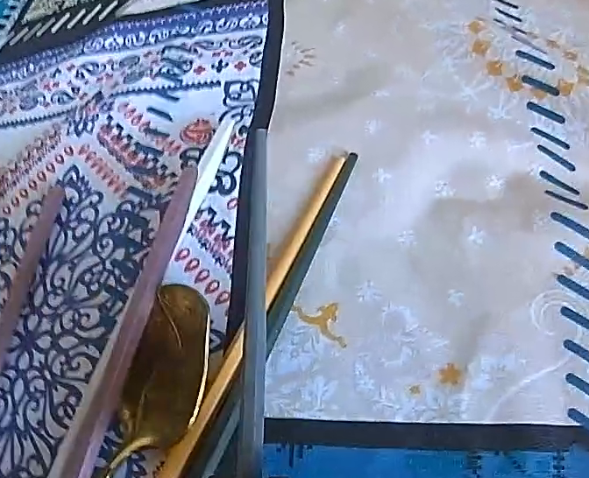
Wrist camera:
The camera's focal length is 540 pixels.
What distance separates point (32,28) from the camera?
Approximately 0.278 m.

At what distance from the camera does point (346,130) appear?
Approximately 0.188 m.

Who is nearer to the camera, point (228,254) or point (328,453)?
Point (328,453).

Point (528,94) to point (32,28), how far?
Approximately 0.263 m.

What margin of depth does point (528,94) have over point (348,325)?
Approximately 0.029 m.

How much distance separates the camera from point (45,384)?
Approximately 0.163 m.

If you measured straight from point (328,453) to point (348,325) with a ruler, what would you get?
Approximately 0.037 m.

